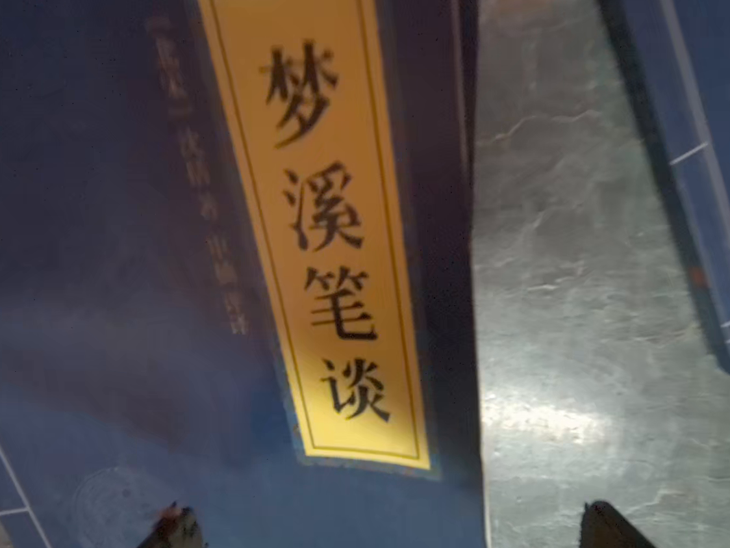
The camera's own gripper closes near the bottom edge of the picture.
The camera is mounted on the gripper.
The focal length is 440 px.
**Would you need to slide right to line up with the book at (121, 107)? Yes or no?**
No.

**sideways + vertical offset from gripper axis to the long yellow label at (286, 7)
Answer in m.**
0.017 m to the left; 0.093 m up.

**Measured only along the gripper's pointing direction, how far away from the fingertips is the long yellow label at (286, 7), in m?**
0.020 m.

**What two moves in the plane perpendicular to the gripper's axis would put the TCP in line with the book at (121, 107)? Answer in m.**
0.050 m to the left; 0.078 m up.

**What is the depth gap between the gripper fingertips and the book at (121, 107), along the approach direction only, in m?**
0.024 m.

